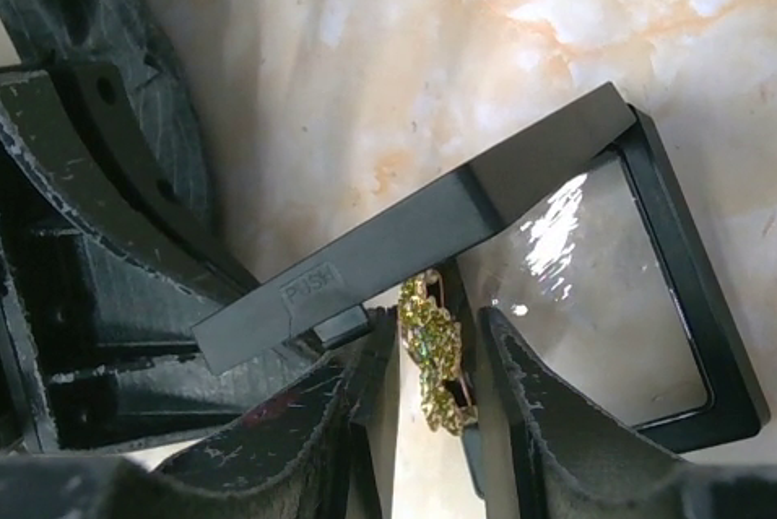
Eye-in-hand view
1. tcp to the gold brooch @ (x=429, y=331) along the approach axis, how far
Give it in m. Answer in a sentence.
The remaining forward travel before the fingers are even with the gold brooch @ (x=429, y=331) is 0.010 m.
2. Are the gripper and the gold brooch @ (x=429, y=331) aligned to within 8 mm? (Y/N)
N.
